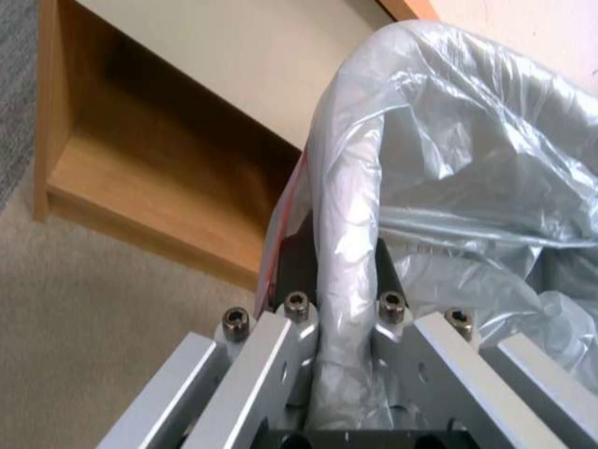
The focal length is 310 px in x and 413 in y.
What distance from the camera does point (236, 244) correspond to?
53.2 cm

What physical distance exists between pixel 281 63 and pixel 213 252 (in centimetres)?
27.6

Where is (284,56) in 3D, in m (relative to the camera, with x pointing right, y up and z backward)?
(-0.014, 0.123, -0.297)

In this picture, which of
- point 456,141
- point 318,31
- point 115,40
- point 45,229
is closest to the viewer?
point 456,141

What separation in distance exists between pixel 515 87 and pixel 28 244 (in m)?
0.54

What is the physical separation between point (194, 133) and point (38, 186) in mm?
252

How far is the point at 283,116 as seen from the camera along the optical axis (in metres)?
0.34

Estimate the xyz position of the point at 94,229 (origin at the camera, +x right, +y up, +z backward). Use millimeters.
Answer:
(-308, -6, -457)

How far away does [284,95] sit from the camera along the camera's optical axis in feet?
1.07

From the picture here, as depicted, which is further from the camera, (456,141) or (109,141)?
(109,141)

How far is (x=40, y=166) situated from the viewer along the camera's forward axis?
37.1 centimetres

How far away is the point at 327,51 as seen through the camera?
0.29 meters

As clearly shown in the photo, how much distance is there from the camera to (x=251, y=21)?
277 mm

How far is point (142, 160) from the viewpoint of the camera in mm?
486

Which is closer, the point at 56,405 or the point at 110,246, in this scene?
the point at 56,405

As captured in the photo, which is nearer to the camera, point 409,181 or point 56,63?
point 409,181

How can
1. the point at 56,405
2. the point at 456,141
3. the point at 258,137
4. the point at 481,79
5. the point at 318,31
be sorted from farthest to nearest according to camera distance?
the point at 258,137
the point at 56,405
the point at 318,31
the point at 456,141
the point at 481,79

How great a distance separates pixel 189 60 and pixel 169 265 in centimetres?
29.1

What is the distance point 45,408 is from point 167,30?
1.126 feet

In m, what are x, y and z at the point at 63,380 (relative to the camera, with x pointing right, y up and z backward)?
(-0.285, -0.142, -0.364)

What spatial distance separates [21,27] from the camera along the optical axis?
53.8 centimetres

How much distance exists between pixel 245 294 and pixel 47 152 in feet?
1.09

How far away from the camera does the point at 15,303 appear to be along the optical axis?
37.2 cm
